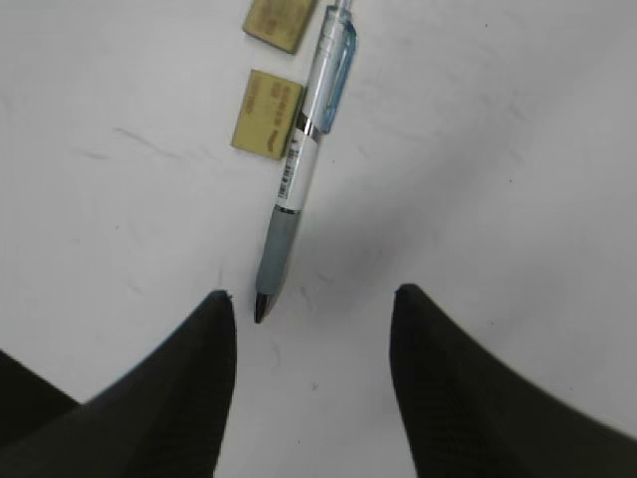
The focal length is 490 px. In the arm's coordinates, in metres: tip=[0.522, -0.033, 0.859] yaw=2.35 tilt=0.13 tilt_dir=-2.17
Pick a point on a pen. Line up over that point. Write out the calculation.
Pen: pixel (336, 42)
Spot straight below the gripper: (317, 219)
Gap right in the image ≈ 0.007 m
Gap up in the image ≈ 0.070 m
Image right, in the arm's axes = (cos(yaw), sin(yaw)) = (cos(2.35), sin(2.35)) = (-0.703, 0.711)
Image up, in the arm's axes = (-sin(yaw), cos(yaw)) = (-0.711, -0.703)
Move = gap right × image right + gap up × image up = 0.007 × (-0.703, 0.711) + 0.070 × (-0.711, -0.703) = (-0.055, -0.044) m
New position = tip + move = (0.522, -0.033) + (-0.055, -0.044) = (0.467, -0.077) m
Length of the move = √((-0.055)² + (-0.044)²) = 0.070 m
Lined up before the move (within 0.02 m)? 0.070 ≥ 0.02, so no
